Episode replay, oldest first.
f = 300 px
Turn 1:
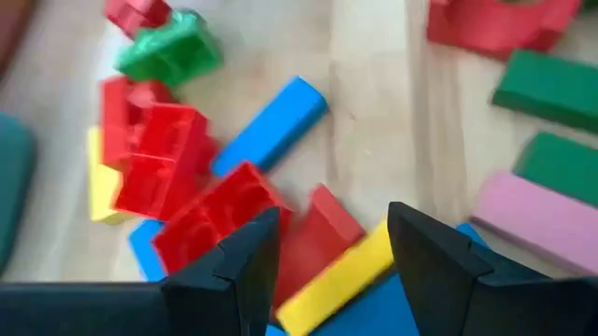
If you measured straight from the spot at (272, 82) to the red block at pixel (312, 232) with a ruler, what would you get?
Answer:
10.5 cm
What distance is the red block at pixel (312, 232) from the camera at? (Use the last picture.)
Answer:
15.1 cm
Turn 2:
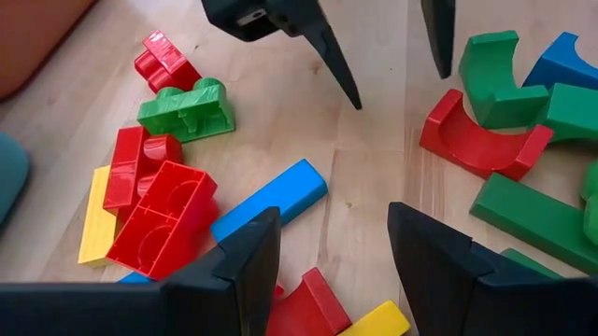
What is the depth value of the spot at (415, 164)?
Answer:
19.7 cm
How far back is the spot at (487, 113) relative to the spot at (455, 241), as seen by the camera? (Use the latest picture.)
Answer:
11.7 cm
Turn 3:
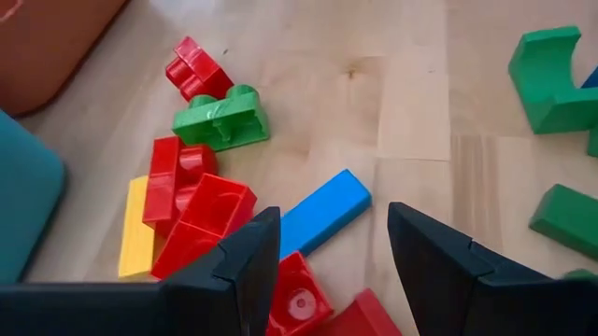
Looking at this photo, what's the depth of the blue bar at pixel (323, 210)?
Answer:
17.8 cm
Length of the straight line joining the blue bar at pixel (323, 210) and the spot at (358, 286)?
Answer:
4.6 cm
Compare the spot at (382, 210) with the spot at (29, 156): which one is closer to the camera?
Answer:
the spot at (382, 210)
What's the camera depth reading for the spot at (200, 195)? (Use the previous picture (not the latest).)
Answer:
17.6 cm
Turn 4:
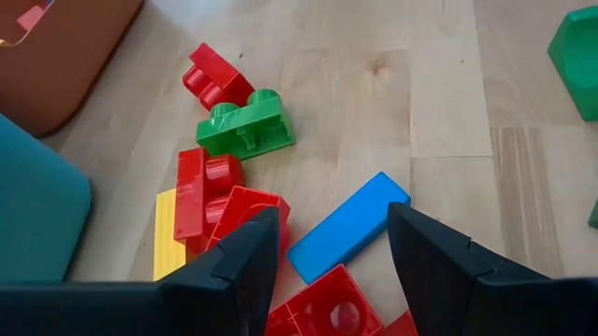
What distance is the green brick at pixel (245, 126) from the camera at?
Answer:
20.4 cm
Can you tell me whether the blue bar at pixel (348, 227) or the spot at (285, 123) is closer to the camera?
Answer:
the blue bar at pixel (348, 227)
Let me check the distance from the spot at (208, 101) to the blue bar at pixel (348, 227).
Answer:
14.7 cm
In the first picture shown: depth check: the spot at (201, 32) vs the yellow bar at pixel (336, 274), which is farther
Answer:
the spot at (201, 32)
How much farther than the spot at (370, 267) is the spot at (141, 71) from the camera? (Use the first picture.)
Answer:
8.5 cm
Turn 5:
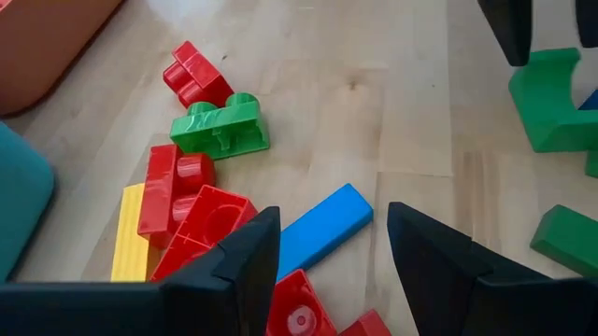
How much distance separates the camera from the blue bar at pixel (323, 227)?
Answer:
17.5 cm
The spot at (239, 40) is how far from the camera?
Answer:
29.8 cm
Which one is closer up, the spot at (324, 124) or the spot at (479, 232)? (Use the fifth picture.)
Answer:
the spot at (479, 232)
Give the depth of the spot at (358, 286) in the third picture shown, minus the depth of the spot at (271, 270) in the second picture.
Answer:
7.8 cm
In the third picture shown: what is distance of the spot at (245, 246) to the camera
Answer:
7.4 cm
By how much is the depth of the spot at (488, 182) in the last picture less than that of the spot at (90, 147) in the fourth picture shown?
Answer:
10.2 cm
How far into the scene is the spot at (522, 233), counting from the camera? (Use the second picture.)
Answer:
15.7 cm
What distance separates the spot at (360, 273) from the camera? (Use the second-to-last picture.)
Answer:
17.0 cm
